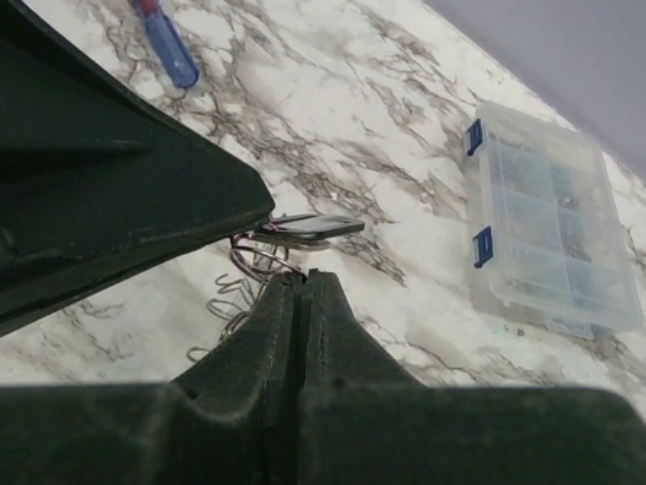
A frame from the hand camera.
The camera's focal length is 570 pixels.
Looking at this photo, is point (554, 291) or point (155, 377) farther from where the picture was taken?
[A] point (554, 291) [B] point (155, 377)
A
How far away does point (74, 323) sit from the point where this was shot?
[A] 346 mm [B] 616 mm
A
For this image, is point (341, 78) less than 330 mm away from the camera?
[A] Yes [B] No
B
How much distance separates the camera from point (477, 429)?
[A] 31 mm [B] 60 mm [C] 17 mm [D] 114 mm
A
what's the real distance point (554, 291) to point (341, 78)
[A] 124 mm [B] 583 mm [C] 58 mm [D] 269 mm
D
Which of these two is further from the camera: point (60, 201), point (238, 135)?
[A] point (238, 135) [B] point (60, 201)
A
